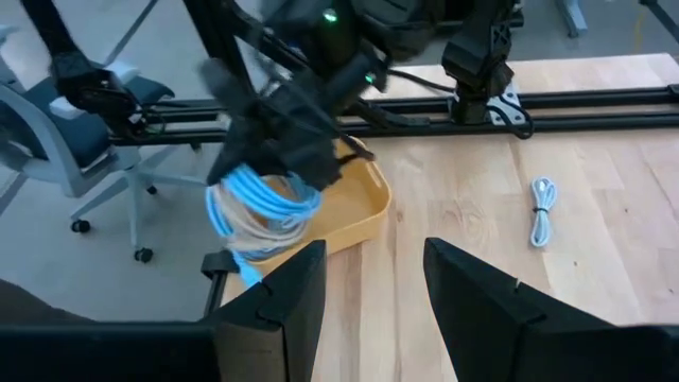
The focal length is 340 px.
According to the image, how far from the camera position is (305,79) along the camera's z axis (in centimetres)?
32.1

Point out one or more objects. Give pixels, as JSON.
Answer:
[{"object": "yellow tray", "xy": [365, 216]}]

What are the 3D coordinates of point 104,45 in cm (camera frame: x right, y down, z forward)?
(-167.9, -105.0, 240.0)

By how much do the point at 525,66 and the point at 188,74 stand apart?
6.640 ft

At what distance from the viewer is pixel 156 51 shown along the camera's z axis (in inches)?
90.91

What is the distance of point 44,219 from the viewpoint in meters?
1.562

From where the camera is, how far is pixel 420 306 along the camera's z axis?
42.1cm

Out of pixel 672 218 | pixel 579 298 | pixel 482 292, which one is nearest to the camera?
pixel 482 292

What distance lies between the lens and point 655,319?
1.260ft

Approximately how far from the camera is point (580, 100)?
0.556 metres

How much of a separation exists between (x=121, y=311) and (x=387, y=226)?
126.1 centimetres

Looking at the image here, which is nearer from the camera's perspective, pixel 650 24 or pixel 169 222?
pixel 169 222

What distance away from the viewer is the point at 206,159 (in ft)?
5.619

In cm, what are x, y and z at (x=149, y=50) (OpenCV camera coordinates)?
(-131.9, -98.0, 232.8)

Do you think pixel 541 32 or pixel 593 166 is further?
pixel 541 32

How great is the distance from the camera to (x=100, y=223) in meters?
1.517

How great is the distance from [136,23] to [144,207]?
69.60 inches

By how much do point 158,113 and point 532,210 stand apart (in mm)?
655
